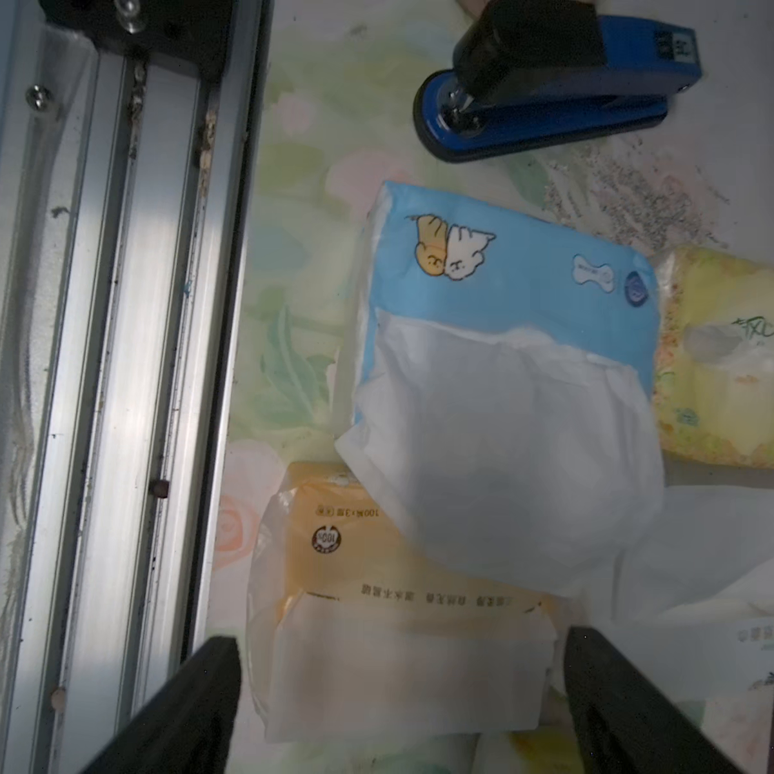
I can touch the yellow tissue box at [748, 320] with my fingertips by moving 18.3cm to the right, 2.2cm up and 15.8cm forward.
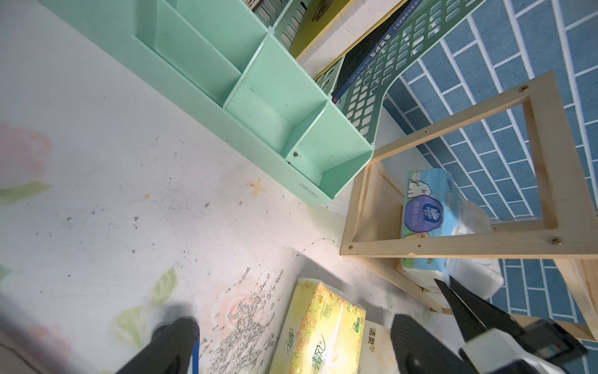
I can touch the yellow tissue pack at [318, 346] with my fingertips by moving 2.8cm to the right, 13.8cm down and 6.9cm forward.
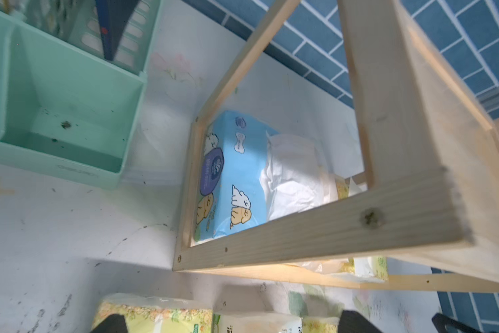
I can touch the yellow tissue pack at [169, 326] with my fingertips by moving 5.2cm to the left, 9.2cm down and 5.6cm forward.
